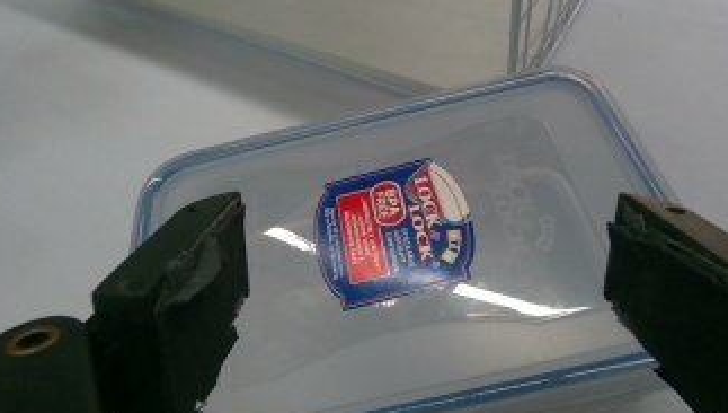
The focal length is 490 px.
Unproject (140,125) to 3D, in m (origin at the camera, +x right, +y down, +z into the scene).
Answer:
(-0.150, -0.055, 0.334)

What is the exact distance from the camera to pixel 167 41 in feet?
1.242

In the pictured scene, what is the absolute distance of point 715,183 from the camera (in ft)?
0.758

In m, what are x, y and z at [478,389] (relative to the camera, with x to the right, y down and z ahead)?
(0.034, 0.053, 0.143)

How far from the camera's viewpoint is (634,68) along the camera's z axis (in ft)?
0.909

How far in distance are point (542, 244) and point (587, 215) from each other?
19 millimetres

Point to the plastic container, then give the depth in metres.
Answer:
[393,262], 0.165 metres

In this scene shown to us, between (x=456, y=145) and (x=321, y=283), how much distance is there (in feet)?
0.238

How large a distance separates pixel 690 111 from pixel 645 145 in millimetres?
34

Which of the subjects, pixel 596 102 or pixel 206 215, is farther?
pixel 596 102

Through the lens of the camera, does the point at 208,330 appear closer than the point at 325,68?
Yes

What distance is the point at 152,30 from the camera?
1.281 ft

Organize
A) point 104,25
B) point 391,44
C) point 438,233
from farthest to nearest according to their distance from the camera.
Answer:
point 104,25, point 391,44, point 438,233

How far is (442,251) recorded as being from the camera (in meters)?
0.164

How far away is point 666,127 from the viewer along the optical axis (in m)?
0.253

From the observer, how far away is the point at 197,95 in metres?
0.339

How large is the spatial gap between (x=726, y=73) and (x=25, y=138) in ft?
1.474

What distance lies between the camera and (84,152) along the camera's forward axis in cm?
33.0
